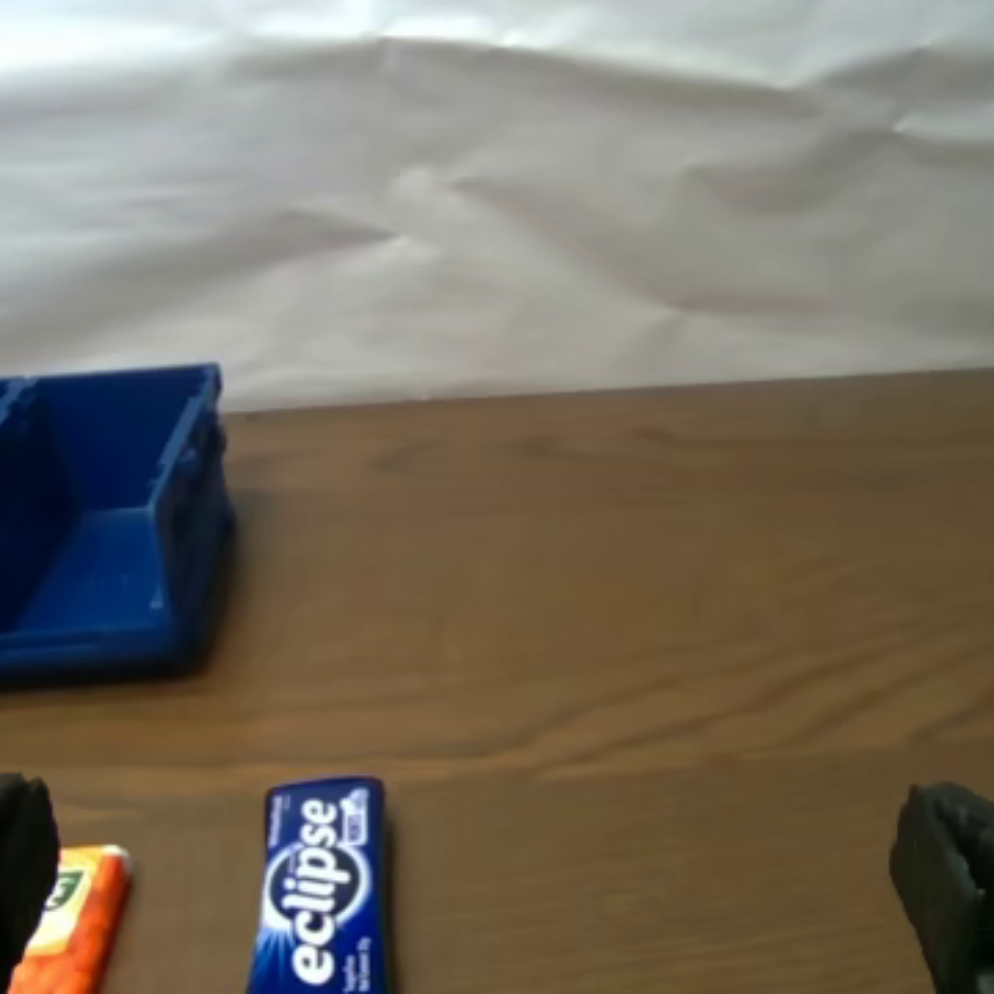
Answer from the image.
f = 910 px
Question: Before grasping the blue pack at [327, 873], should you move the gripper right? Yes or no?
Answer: No.

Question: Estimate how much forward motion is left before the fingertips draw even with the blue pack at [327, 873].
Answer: 4.2 in.

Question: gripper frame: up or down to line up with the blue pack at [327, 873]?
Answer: Down.

